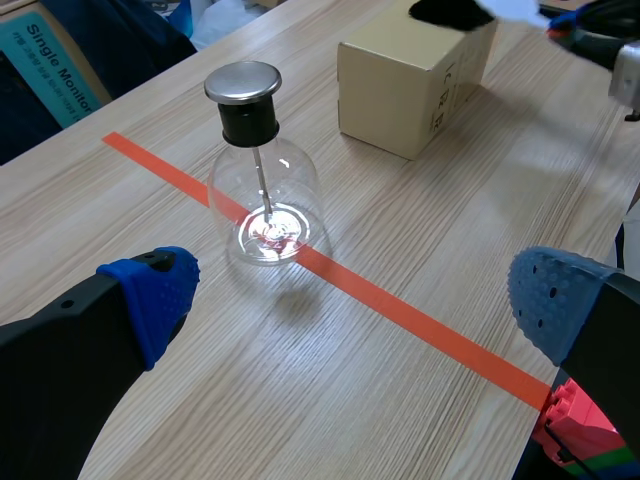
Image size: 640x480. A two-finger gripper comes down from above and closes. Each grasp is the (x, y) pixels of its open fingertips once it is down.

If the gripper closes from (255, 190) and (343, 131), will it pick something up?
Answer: No

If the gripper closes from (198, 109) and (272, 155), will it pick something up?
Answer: Yes

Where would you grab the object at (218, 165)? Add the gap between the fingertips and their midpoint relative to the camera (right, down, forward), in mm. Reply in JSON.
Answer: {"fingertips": [[190, 133], [314, 113]], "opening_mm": 86, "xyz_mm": [-49, -86, 269]}

